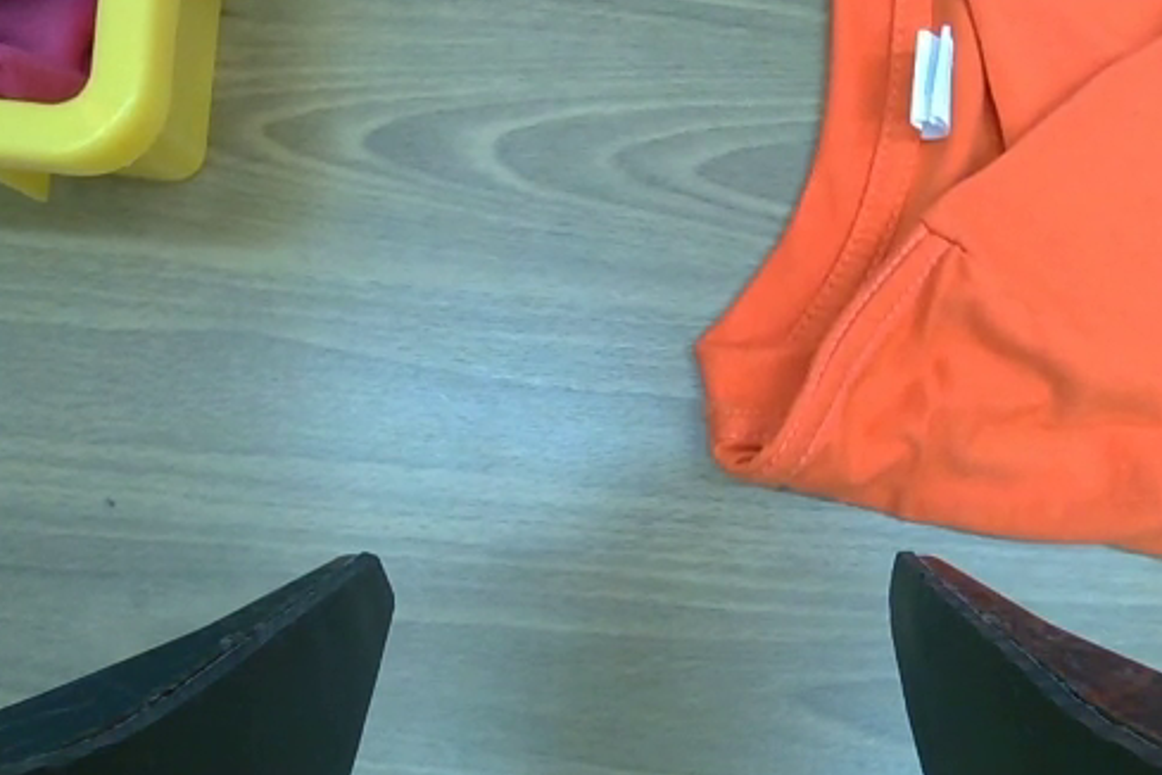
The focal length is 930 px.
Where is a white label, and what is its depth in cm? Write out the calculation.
Position in the image: (935, 48)
Endpoints: (930, 139), (934, 34)
Size in the image = sqrt((934 - 930)^2 + (139 - 34)^2) = 105 px
Real size: about 2.8 cm
Depth = focal length * real size / size in the image = 930 * 2.8 / 105 = 24.8 cm
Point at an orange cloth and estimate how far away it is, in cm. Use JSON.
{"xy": [1120, 314], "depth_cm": 24.9}
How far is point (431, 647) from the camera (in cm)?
25.4
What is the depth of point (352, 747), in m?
0.138
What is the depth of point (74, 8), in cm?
22.5
